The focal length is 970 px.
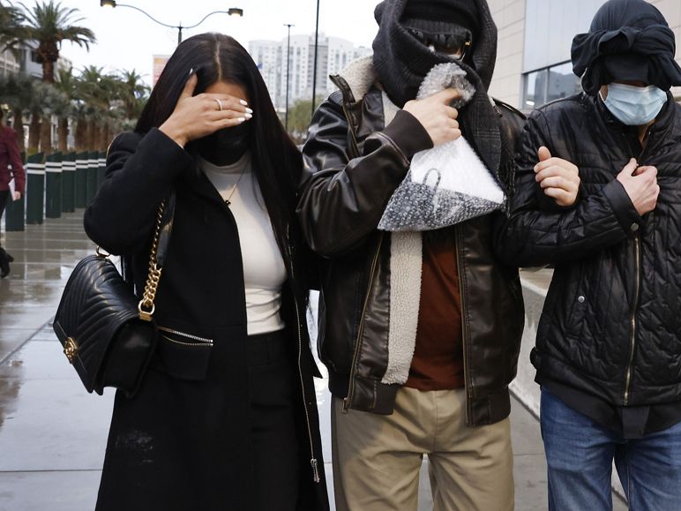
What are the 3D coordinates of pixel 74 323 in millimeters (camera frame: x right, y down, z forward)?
(-710, 182, 2661)

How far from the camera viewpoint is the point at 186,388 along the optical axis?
2702 millimetres

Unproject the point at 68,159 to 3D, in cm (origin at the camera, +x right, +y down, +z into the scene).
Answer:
(-617, -218, 2271)

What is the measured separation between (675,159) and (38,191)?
57.1ft

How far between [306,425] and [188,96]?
100 centimetres

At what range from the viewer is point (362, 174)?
2.57m

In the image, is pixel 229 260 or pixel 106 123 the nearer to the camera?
pixel 229 260

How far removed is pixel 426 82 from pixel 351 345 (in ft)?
2.51

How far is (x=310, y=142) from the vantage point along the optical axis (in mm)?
2878

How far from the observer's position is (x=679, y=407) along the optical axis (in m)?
2.66

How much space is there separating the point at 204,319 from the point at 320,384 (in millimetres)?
4159

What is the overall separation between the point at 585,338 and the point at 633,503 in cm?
53

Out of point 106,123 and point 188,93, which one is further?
point 106,123

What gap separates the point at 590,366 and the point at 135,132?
4.72 ft

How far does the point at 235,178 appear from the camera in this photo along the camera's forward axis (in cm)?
283

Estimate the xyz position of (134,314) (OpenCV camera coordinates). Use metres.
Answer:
(-0.53, 0.15, 2.58)

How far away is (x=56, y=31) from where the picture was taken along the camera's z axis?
52.7m

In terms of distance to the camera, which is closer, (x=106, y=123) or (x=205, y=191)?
(x=205, y=191)

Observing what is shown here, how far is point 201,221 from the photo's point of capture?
107 inches

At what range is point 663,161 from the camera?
267 centimetres

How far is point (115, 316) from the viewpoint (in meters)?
2.57
